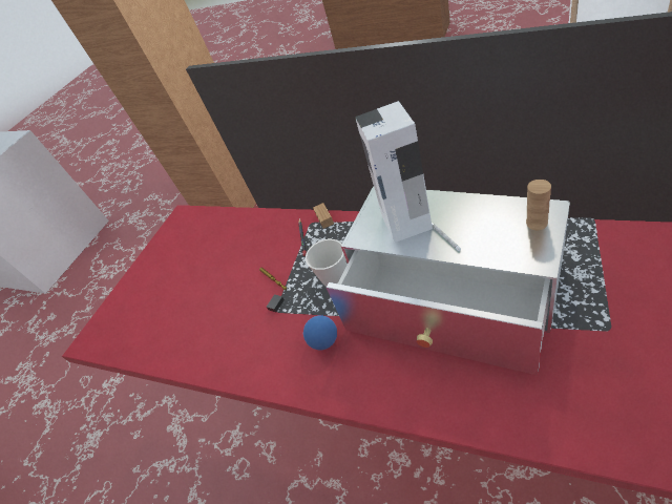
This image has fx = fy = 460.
<question>Which is the more distant of the box at [396, 169] and pixel [60, 470]? Use a full sentence.</question>
<answer>Between pixel [60, 470] and the box at [396, 169], the one that lies farther from the camera is pixel [60, 470].</answer>
<question>Which is the more distant of the cylinder at [538, 204] and the cup at [324, 258]? Use a full sentence.</question>
<answer>Between the cup at [324, 258] and the cylinder at [538, 204], the one that lies farther from the camera is the cup.</answer>
<question>Which is the more distant of pixel [512, 213] and pixel [445, 276]? Use a full sentence.</question>
<answer>Between pixel [445, 276] and pixel [512, 213], the one that lies farther from the camera is pixel [445, 276].</answer>
<question>Which is the more distant of pixel [286, 288] and the ball at [320, 332]? Use a full sentence.</question>
<answer>Between the ball at [320, 332] and pixel [286, 288], the one that lies farther from the camera is pixel [286, 288].</answer>
<question>Which is the more distant of pixel [214, 149] and pixel [221, 308]? Use a full sentence.</question>
<answer>Between pixel [221, 308] and pixel [214, 149], the one that lies farther from the camera is pixel [214, 149].</answer>
<question>Checking: how far is pixel [319, 266] from my camera right now? Tell me briefly.</question>
<answer>The z-distance from the camera to pixel [319, 266] is 102.5 centimeters.</answer>
<question>how far is the cylinder at [538, 204] from the cup at [324, 258] in real life
Use a full sentence.</question>
<answer>The cup at [324, 258] and the cylinder at [538, 204] sit about 47.3 centimeters from each other.</answer>
